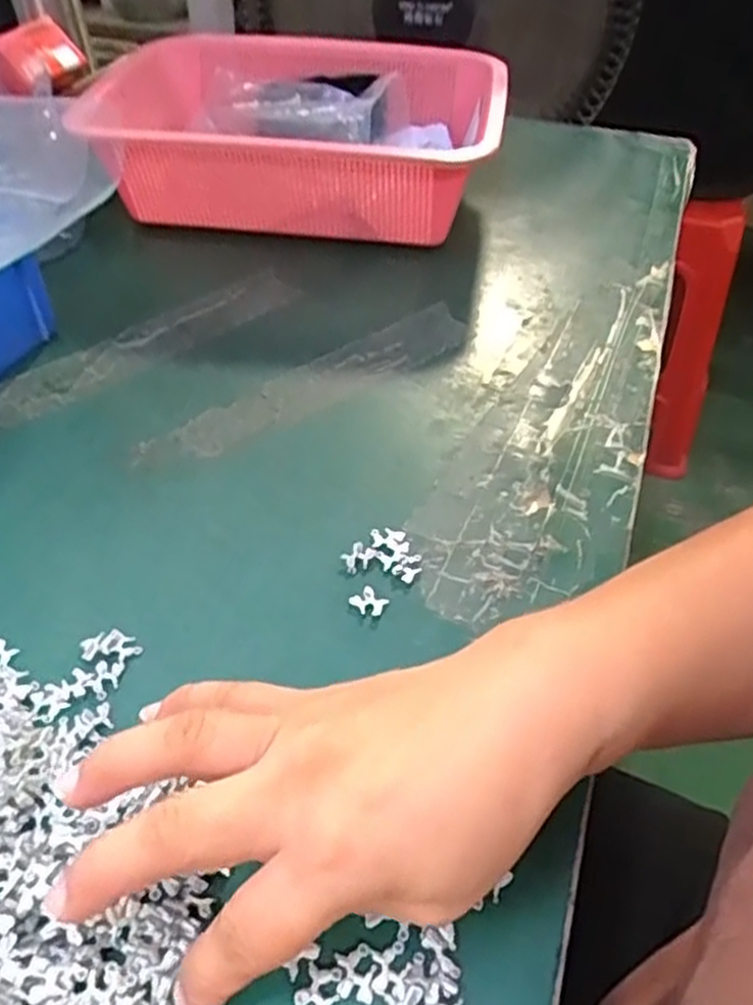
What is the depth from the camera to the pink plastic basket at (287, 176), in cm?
59.1
